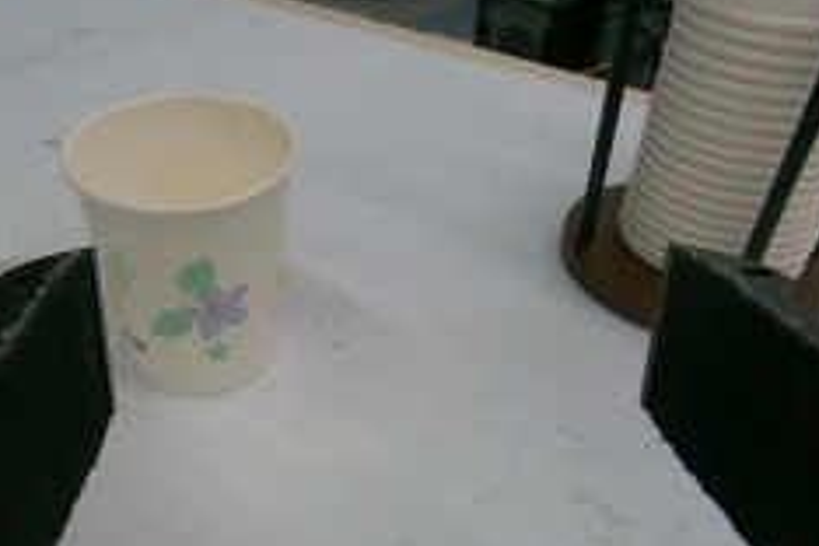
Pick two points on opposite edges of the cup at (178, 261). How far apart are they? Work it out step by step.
True size ≈ 9.8 cm
Endpoints: (178, 96), (178, 393)
Size in the image = 393 - 96 = 297 px
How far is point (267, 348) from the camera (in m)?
0.264
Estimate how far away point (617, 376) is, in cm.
26.7
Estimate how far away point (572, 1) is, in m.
1.574
